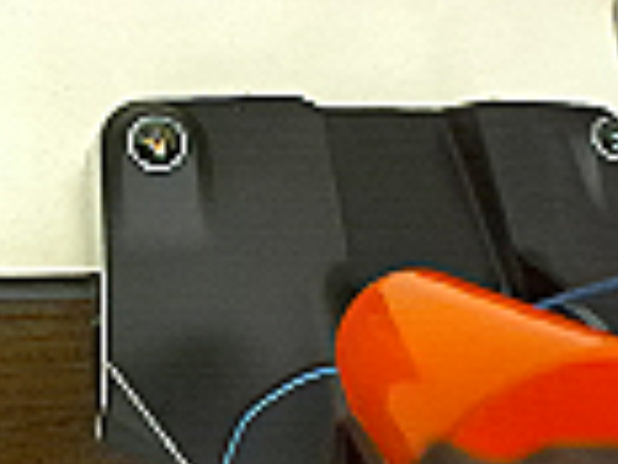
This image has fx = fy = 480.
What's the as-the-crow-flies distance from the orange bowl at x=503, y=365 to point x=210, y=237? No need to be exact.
Around 352 mm
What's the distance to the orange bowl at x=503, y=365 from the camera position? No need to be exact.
Around 119 mm
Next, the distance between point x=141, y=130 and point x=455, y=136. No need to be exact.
Around 370 mm
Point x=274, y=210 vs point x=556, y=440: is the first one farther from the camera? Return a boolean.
True
